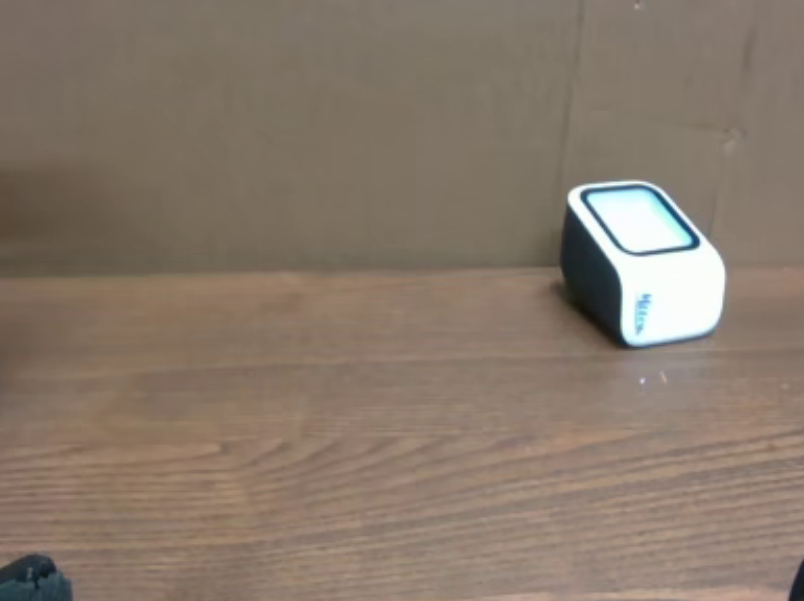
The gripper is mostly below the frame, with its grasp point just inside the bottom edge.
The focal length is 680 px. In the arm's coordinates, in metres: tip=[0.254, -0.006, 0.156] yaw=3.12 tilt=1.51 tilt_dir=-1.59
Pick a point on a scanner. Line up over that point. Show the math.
Scanner: pixel (644, 259)
Spot straight below the gripper: below the picture
Error right in the picture ≈ 0.164 m
Error up in the picture ≈ 0.388 m
Picture right, in the arm's axes = (cos(yaw), sin(yaw)) = (cos(3.12), sin(3.12)) = (-1.000, 0.022)
Picture up, in the arm's axes = (-sin(yaw), cos(yaw)) = (-0.022, -1.000)
Move = error right × picture right + error up × picture up = 0.164 × (-1.000, 0.022) + 0.388 × (-0.022, -1.000) = (-0.173, -0.384) m
Goal = tip + move = (0.254, -0.006) + (-0.173, -0.384) = (0.081, -0.390) m
Length of the move = √((-0.173)² + (-0.384)²) = 0.421 m
Lined up before the move (within 0.02 m)? 0.421 ≥ 0.02, so no
